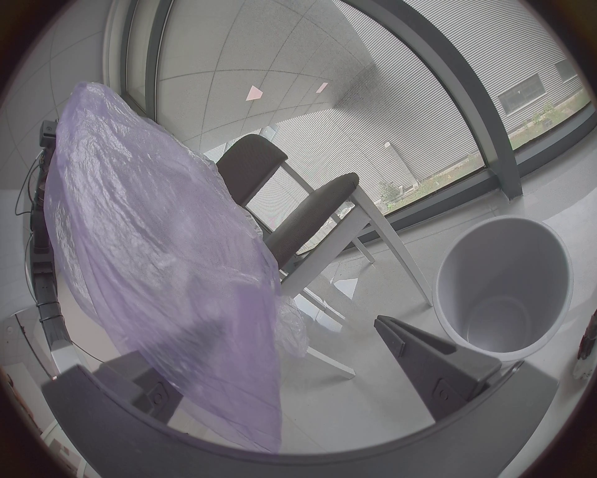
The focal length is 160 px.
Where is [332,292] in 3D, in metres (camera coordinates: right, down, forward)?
(0.177, 0.272, 0.807)

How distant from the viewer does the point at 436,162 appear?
506 millimetres

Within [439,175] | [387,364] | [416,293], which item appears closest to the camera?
[387,364]

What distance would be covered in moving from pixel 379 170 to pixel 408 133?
21.6 cm

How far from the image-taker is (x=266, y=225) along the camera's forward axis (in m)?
1.395

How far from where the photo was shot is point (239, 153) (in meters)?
0.561

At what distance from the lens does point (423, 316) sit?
363 mm

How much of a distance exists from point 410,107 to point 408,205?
16.95 inches

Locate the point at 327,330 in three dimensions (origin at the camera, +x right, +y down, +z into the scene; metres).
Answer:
(0.125, 0.389, 0.634)

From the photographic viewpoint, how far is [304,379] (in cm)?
49.9

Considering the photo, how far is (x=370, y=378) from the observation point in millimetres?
348

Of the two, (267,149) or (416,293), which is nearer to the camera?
(416,293)

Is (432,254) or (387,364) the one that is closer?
(387,364)

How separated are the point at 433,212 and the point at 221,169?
899 mm

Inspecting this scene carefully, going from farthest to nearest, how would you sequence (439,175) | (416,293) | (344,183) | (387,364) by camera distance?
(439,175), (416,293), (387,364), (344,183)

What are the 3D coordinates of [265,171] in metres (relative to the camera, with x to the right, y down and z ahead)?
(-0.125, -0.259, 0.576)

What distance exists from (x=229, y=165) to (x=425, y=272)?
2.691 feet

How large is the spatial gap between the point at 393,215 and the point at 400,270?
30.7 cm

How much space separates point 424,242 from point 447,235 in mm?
94

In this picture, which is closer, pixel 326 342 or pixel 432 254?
pixel 432 254

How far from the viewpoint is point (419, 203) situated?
60.9 cm

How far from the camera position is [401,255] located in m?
0.310

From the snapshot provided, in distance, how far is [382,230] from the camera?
29.7cm
